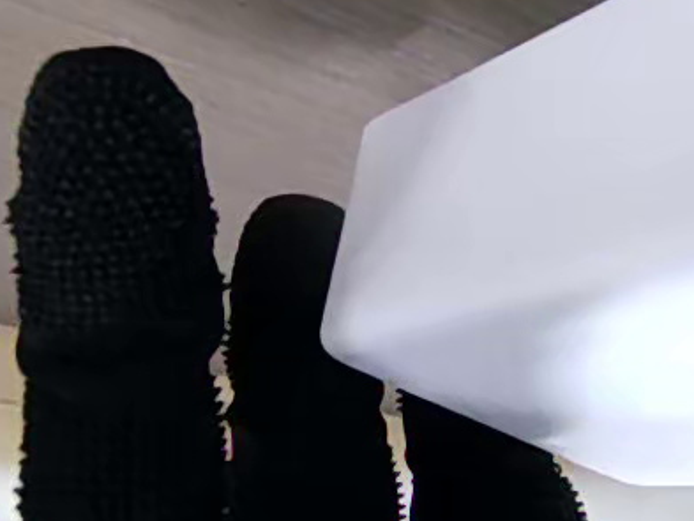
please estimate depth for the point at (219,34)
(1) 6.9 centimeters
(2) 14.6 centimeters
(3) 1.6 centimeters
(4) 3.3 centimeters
2

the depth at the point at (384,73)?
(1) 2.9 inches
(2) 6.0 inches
2

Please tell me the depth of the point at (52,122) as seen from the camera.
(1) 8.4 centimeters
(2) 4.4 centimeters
1

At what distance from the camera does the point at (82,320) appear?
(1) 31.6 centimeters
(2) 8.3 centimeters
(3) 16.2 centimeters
2

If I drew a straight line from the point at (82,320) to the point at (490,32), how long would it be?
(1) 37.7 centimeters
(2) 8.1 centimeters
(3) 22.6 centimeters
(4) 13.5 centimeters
2

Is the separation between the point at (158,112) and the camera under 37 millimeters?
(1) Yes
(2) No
2

